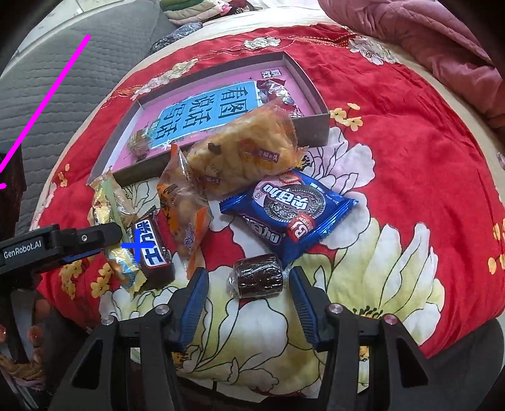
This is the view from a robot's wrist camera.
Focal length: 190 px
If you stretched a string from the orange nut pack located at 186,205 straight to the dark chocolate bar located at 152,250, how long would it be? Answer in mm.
53
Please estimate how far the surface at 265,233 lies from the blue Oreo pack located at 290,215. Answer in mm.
20
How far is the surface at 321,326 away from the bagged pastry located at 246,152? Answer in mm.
116
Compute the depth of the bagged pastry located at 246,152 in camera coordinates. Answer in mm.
131
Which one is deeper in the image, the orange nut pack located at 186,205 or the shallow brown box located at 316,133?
shallow brown box
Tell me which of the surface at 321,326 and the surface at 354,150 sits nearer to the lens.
surface at 321,326
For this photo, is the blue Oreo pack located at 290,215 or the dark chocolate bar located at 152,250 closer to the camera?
blue Oreo pack
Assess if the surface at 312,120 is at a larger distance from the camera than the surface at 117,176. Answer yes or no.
no
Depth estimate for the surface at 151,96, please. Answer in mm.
293
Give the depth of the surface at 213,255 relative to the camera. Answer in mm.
144
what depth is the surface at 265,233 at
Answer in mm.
128
